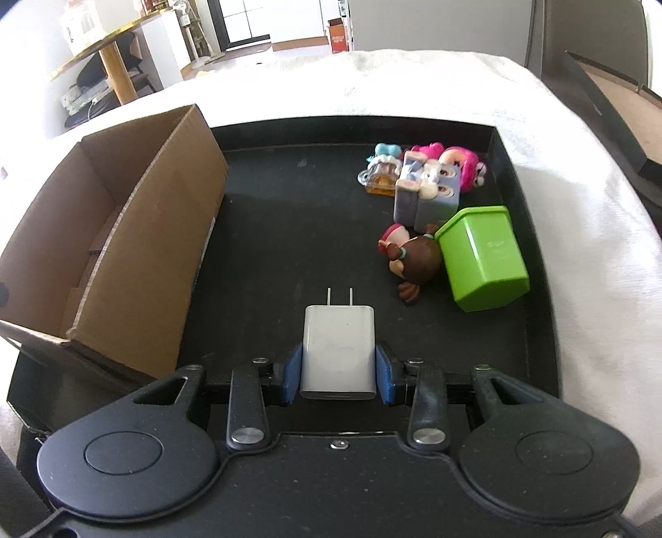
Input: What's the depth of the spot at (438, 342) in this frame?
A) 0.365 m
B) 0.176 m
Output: B
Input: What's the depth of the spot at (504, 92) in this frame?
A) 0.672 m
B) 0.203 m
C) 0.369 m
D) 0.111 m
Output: C
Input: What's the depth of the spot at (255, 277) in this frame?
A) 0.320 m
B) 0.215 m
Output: B
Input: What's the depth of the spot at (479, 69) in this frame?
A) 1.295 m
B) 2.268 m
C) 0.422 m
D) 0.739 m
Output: C
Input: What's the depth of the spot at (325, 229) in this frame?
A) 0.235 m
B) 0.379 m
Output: A
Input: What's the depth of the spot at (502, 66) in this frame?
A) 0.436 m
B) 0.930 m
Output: A
